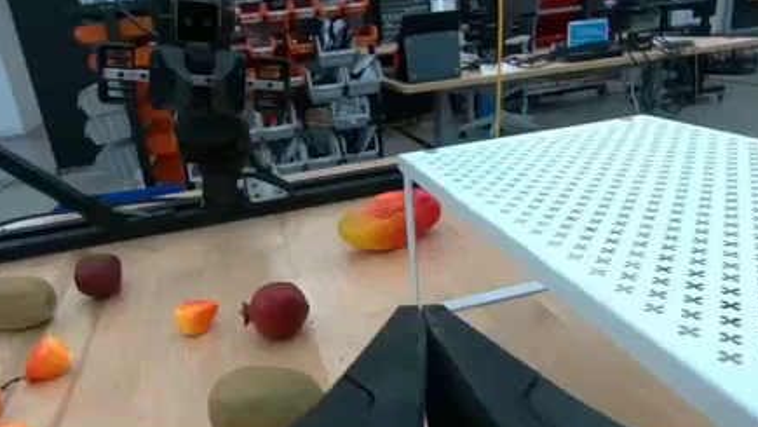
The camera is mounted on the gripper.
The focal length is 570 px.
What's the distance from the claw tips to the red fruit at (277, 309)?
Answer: ~35.3 centimeters
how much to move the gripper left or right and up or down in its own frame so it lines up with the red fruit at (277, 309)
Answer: 8.0 centimeters to the left, then 16.0 centimeters down
